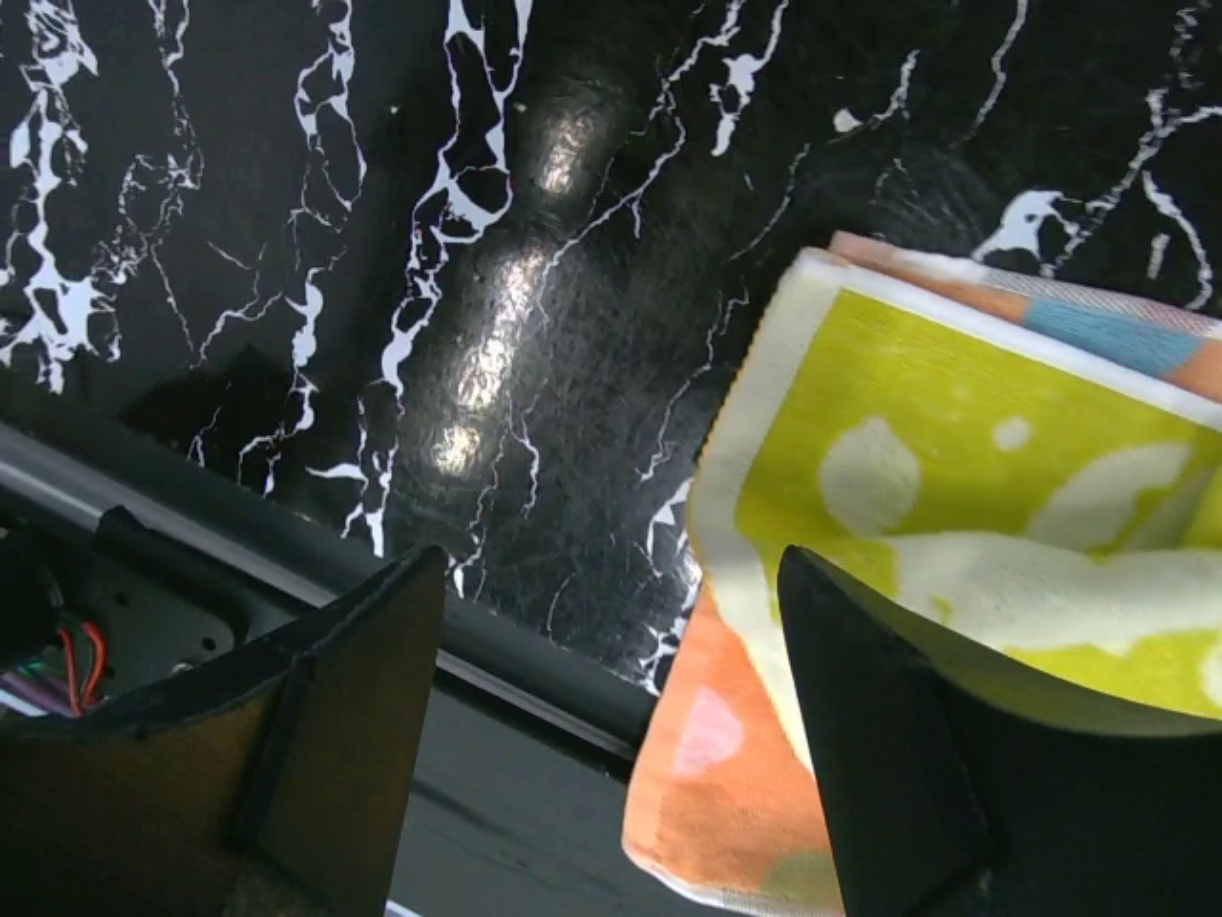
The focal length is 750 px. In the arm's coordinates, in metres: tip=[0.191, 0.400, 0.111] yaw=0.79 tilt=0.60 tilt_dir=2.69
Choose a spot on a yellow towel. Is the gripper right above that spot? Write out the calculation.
Yellow towel: pixel (995, 480)
Spot straight below the gripper: (679, 437)
Error right in the picture ≈ 0.095 m
Error up in the picture ≈ -0.006 m
Picture right, in the arm's axes = (cos(yaw), sin(yaw)) = (cos(0.79), sin(0.79)) = (0.704, 0.710)
Picture up, in the arm's axes = (-sin(yaw), cos(yaw)) = (-0.710, 0.704)
Move = error right × picture right + error up × picture up = 0.095 × (0.704, 0.710) + (-0.006) × (-0.710, 0.704) = (0.071, 0.063) m
Goal = tip + move = (0.191, 0.400) + (0.071, 0.063) = (0.262, 0.463) m
Distance to move = √(0.071² + 0.063²) = 0.095 m
Lined up (within 0.02 m)? 0.095 ≥ 0.02, so no
